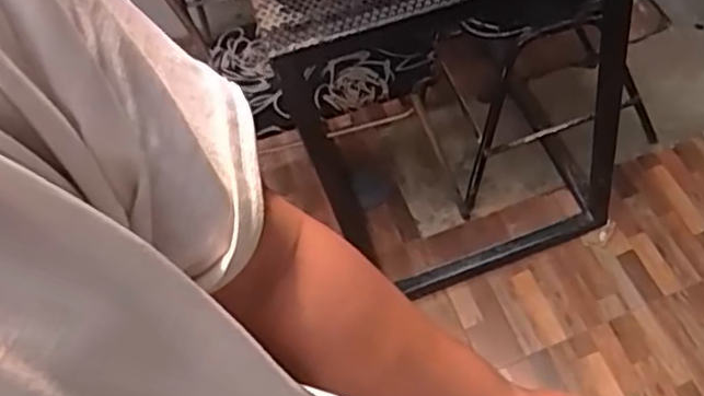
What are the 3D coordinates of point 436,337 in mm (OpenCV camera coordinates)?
(62, 101, 493)

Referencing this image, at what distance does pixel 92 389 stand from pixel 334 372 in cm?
20.1

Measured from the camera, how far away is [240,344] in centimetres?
33.9

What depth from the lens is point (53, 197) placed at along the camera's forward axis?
245 millimetres

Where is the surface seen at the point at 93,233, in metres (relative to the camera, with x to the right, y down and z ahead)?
(-0.084, 0.013, 0.260)

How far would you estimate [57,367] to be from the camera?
242 mm

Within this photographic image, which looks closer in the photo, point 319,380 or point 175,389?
point 175,389

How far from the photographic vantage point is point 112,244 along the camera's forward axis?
267 millimetres

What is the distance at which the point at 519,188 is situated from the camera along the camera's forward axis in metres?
1.654

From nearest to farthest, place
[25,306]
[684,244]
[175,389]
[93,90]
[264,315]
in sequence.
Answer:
1. [25,306]
2. [93,90]
3. [175,389]
4. [264,315]
5. [684,244]

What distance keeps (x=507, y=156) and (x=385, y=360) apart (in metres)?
1.316

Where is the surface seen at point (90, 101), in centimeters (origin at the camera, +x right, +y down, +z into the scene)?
(-8.6, -3.3, 26.6)

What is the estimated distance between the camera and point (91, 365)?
0.256 metres

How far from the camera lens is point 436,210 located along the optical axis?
5.566 ft

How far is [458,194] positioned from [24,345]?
1474 mm

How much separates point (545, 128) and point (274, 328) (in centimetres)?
129.0

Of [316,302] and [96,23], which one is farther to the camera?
[316,302]

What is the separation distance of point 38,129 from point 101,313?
64 millimetres

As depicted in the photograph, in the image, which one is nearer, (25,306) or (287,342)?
(25,306)

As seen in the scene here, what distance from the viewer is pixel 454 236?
165.4 cm

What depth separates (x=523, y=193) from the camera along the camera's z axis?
164.8cm

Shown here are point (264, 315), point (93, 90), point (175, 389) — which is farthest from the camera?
point (264, 315)
